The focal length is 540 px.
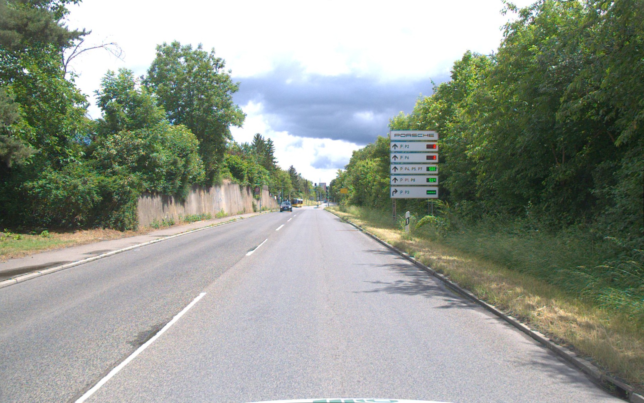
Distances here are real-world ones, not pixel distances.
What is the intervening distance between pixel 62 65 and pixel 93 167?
4.19 meters

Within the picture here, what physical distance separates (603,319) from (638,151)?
5.98m

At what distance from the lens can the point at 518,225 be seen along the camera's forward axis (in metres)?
17.6

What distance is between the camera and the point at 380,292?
9.09 metres

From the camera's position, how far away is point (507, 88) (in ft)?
53.8

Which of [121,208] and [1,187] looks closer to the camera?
[1,187]

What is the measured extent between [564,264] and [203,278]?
685 centimetres

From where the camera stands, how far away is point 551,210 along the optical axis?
55.9 ft

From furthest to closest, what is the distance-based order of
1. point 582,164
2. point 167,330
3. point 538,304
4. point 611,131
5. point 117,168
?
point 117,168 > point 582,164 > point 611,131 > point 538,304 > point 167,330

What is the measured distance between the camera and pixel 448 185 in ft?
82.4

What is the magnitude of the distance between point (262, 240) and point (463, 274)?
1111 centimetres

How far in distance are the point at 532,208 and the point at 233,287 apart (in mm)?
11171

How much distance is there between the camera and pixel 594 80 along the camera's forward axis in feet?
32.6

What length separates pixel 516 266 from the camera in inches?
481

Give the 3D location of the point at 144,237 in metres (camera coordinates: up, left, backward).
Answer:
(-1.63, 7.86, -23.23)

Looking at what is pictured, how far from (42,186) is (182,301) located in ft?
51.7

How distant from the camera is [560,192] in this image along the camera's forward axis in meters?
17.0

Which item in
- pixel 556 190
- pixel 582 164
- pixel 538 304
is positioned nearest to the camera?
pixel 538 304

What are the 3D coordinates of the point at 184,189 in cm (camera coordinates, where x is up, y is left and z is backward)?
(51, 898, -3417)

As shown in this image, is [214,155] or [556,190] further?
[214,155]

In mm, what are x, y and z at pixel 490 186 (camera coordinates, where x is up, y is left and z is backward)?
(444, -6257, -20790)

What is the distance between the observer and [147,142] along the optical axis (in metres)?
24.8

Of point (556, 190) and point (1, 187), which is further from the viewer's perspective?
point (1, 187)
